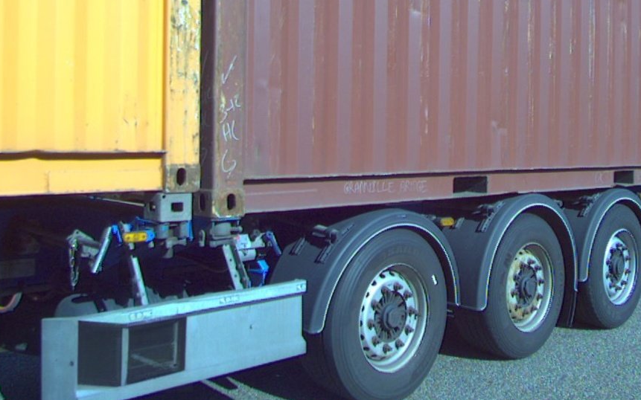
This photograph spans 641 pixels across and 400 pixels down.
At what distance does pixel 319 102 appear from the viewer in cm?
373

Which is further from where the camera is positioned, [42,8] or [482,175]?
[482,175]

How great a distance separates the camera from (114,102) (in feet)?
9.81

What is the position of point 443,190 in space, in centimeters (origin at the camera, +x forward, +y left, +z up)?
(448, -74, 6)

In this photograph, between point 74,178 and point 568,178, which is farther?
point 568,178

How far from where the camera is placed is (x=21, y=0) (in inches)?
105

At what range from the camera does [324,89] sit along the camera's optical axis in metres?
3.72

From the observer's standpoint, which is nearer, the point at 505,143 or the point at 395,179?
the point at 395,179

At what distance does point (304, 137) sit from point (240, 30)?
0.65 m

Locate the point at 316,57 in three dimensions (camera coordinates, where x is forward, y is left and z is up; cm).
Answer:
(370, 2, 70)

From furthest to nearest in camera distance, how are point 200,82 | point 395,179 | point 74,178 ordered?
point 395,179 > point 200,82 > point 74,178

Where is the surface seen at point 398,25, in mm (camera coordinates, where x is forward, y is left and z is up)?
(4048, -431, 930)

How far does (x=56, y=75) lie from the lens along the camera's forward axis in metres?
2.81

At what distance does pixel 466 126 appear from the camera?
15.0 ft

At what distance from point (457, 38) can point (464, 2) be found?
23cm

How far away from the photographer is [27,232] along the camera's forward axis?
12.3 feet

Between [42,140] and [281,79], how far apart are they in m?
1.20

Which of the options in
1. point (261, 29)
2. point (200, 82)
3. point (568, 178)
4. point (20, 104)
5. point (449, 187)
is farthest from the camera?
point (568, 178)

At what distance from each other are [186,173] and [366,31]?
4.39 feet

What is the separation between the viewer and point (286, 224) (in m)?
4.41

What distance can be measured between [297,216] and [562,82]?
2.24m

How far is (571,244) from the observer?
18.3 feet

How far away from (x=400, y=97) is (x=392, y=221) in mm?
663
